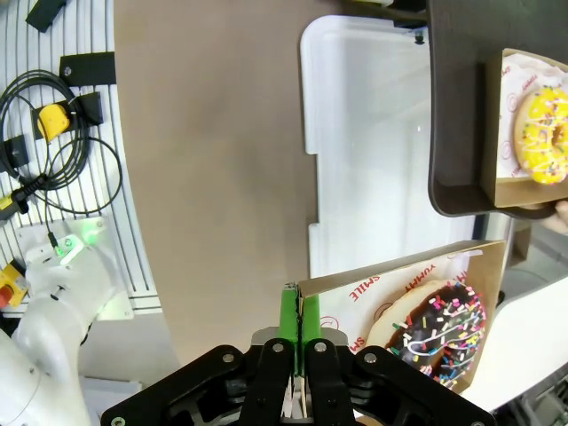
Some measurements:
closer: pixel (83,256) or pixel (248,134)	pixel (248,134)
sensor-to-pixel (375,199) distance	46.6 centimeters
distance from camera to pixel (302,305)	12.9 centimeters
